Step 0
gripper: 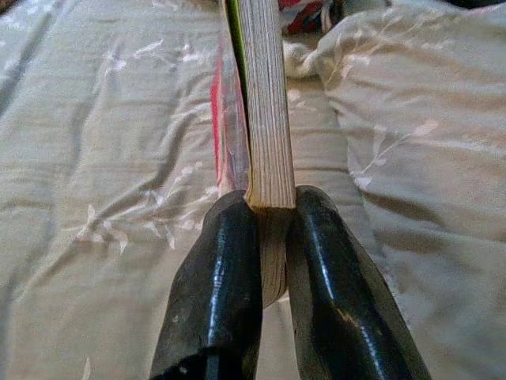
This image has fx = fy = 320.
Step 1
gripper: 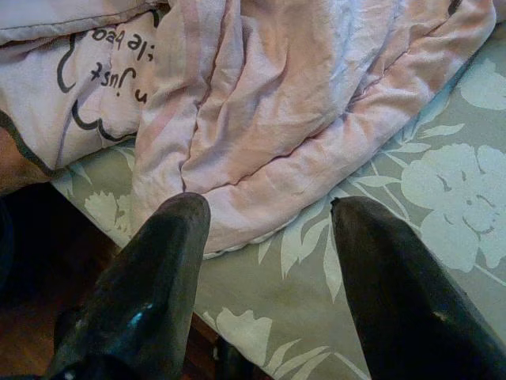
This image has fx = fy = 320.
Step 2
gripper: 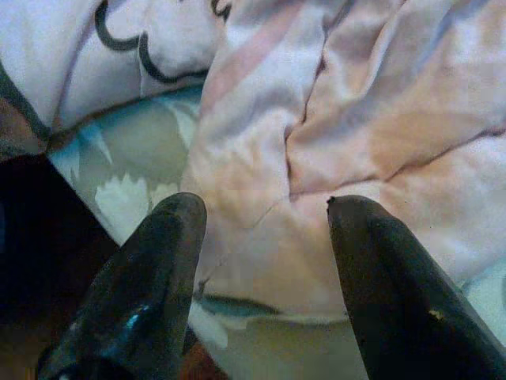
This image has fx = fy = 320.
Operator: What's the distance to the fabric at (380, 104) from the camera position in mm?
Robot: About 110 millimeters.
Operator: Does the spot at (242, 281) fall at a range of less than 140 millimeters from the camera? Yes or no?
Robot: Yes.
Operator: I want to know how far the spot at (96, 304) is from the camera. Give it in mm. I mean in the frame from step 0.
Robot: About 299 millimeters.
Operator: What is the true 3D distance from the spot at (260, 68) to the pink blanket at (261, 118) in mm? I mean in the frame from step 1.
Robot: About 35 millimeters.
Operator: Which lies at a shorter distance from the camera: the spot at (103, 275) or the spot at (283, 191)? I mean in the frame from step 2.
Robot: The spot at (103, 275).
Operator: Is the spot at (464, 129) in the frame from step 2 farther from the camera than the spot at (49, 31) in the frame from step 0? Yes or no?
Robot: No.
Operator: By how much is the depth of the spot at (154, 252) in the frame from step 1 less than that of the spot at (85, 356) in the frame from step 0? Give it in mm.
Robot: 207 millimeters.
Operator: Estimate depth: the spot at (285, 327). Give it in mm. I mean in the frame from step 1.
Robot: About 246 millimeters.
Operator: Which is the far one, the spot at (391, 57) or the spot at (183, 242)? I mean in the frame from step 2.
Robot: The spot at (391, 57).
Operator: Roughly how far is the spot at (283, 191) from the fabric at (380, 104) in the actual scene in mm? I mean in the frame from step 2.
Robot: About 47 millimeters.
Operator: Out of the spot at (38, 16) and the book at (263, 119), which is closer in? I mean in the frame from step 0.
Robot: The book at (263, 119).
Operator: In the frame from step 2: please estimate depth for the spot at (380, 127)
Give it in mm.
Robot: About 109 millimeters.
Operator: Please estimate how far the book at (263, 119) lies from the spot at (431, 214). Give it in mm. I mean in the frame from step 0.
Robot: About 240 millimeters.
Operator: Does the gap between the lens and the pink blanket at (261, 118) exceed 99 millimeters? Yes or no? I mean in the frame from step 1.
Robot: Yes.
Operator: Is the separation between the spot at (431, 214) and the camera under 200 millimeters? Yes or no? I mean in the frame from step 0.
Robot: No.
